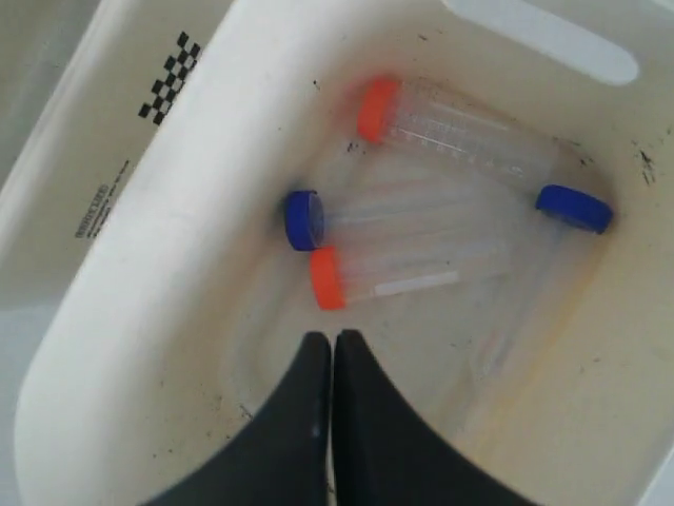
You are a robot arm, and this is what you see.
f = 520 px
**Is the gripper's aim off the translucent tube near (403, 115) by no more than 3 centimeters?
Options: No | Yes**
No

**Could you estimate how far the translucent tube near (403, 115) is from the camera?
Options: 29.6 centimeters | 64.1 centimeters | 13.7 centimeters**
29.6 centimeters

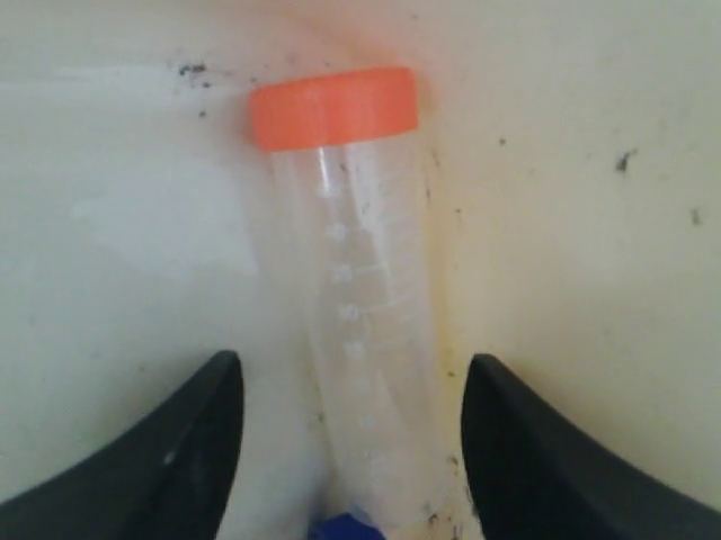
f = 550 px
**Could you estimate how far the orange-capped tube near (336, 132) is from the camera?
Options: 6.9 centimeters | 10.3 centimeters | 15.4 centimeters**
10.3 centimeters

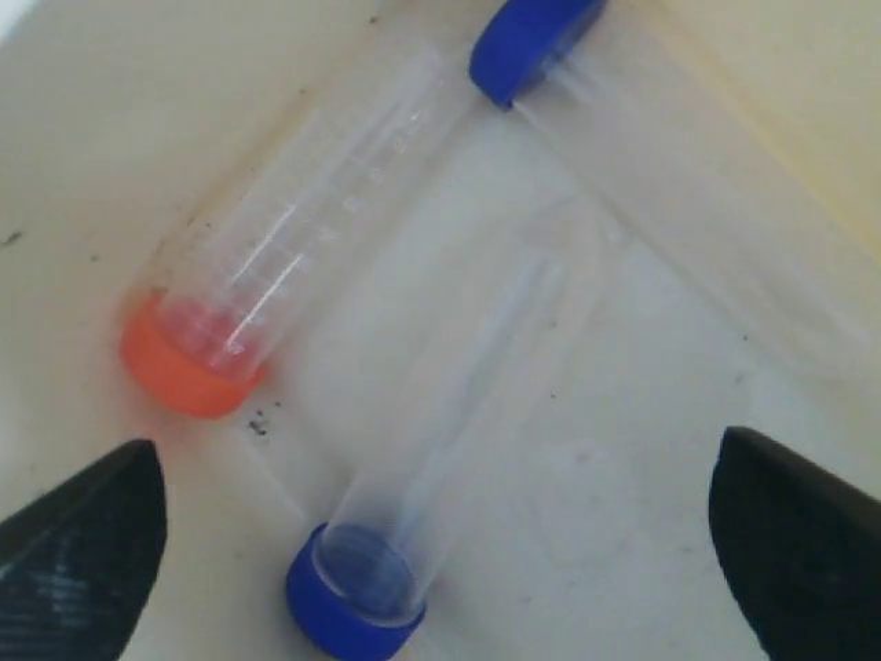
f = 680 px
**Could you estimate how far the translucent tube near (197, 347) is from the camera?
Options: 33.1 centimeters | 23.3 centimeters | 16.4 centimeters**
16.4 centimeters

